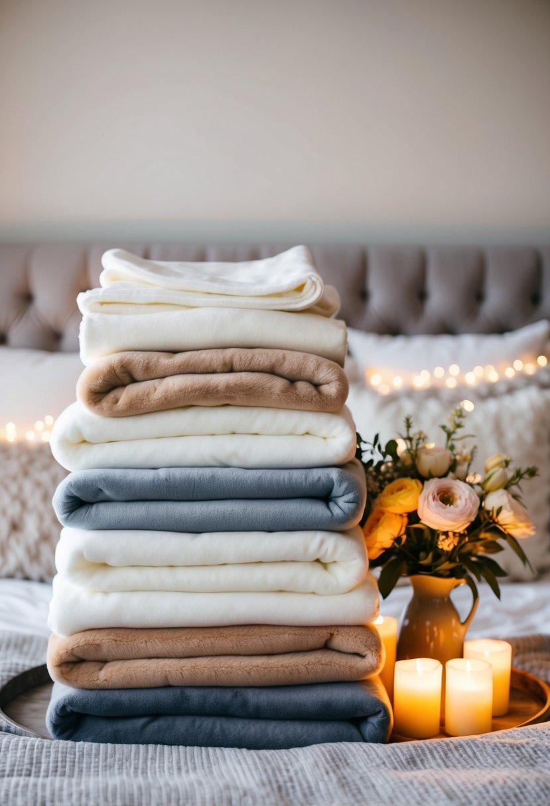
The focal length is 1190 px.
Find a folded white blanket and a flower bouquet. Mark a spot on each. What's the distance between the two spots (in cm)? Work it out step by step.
Folded white blanket: at (207, 608), depth: about 123.3 cm
Flower bouquet: at (440, 508), depth: about 135.4 cm
Offset in the image plane: about 27.5 cm
Depth offset = 135.4 - 123.3 = 12.1 cm
Total distance = sqrt(offset in the image plane^2 + depth offset^2) = sqrt(27.5^2 + 12.1^2) = 30.0 cm
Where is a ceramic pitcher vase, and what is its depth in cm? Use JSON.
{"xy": [432, 622], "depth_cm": 143.8}
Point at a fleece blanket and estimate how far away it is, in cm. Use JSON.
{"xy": [223, 716], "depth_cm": 124.6}
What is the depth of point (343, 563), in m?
1.244
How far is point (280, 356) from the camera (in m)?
1.253
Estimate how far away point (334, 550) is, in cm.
123.5
